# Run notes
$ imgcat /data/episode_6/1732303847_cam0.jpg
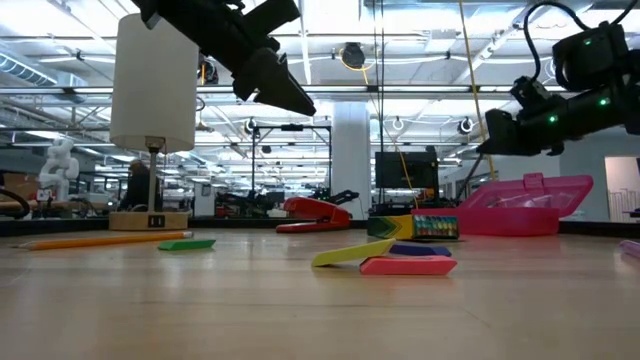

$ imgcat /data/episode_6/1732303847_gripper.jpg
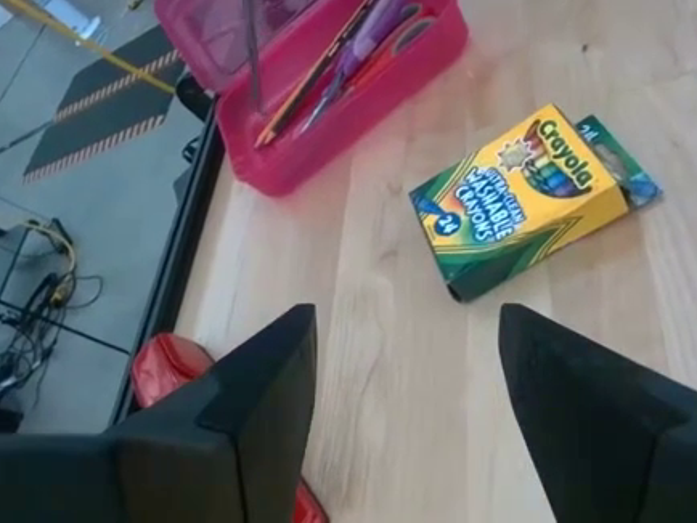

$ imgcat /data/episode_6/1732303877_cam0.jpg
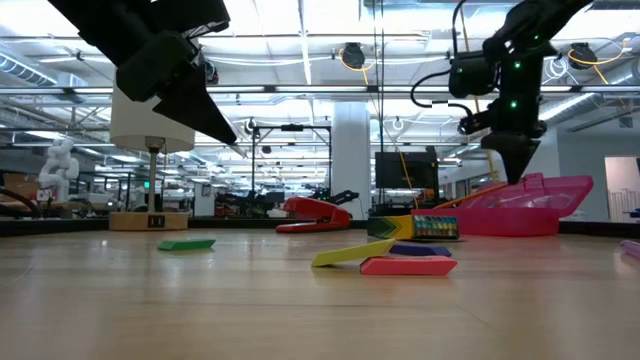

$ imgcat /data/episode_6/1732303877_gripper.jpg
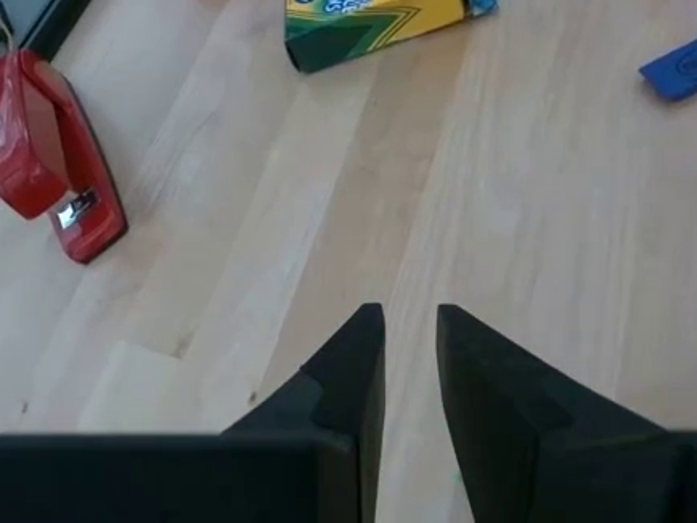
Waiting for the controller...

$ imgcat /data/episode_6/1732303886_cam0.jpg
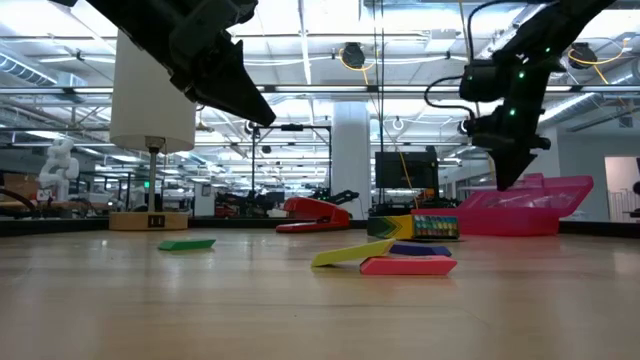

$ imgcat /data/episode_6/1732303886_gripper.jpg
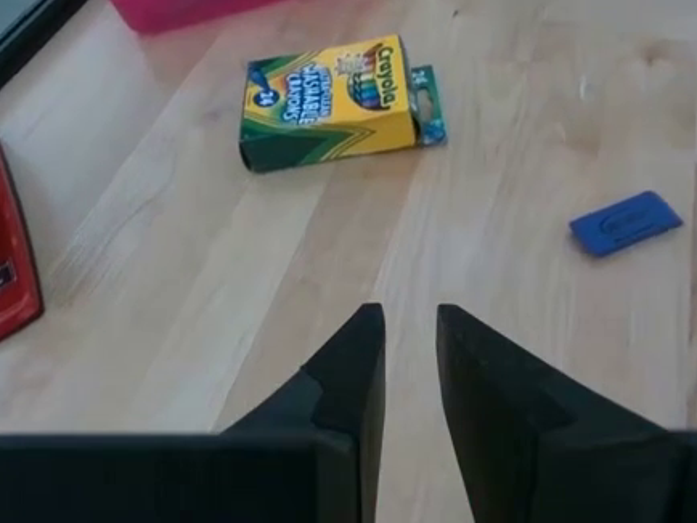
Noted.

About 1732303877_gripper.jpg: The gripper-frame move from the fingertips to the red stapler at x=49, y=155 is 18.3 cm to the left, 0.2 cm up and 18.4 cm forward.
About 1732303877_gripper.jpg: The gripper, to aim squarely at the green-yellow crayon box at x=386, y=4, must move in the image up.
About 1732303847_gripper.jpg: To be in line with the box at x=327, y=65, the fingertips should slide 4.4 cm to the left.
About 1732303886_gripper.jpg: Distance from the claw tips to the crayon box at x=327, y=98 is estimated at 21.4 cm.
